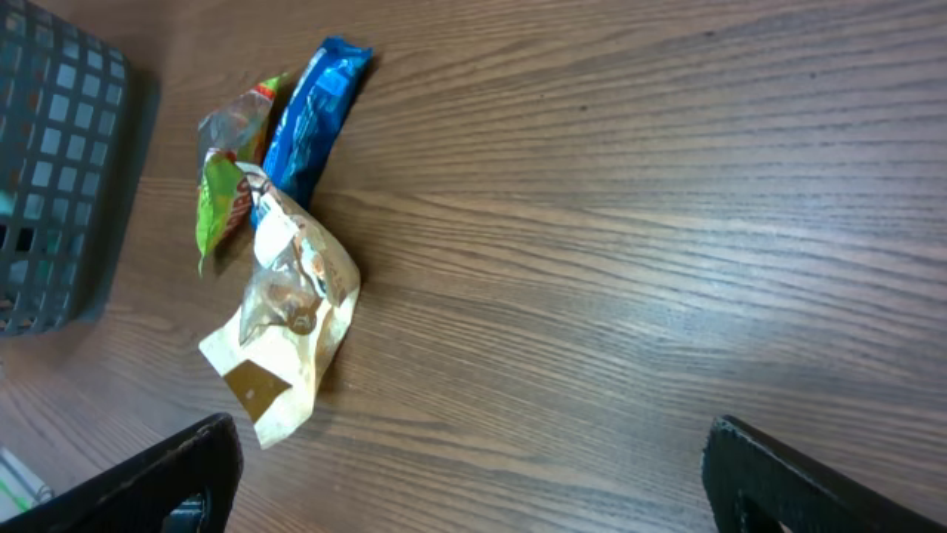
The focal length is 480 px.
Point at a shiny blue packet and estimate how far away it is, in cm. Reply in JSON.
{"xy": [317, 110], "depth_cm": 41.1}
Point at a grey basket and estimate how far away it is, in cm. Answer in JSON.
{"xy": [67, 76], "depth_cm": 50.6}
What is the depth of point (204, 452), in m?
0.083
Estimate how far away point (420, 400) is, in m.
0.361
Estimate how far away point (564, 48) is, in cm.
33.4
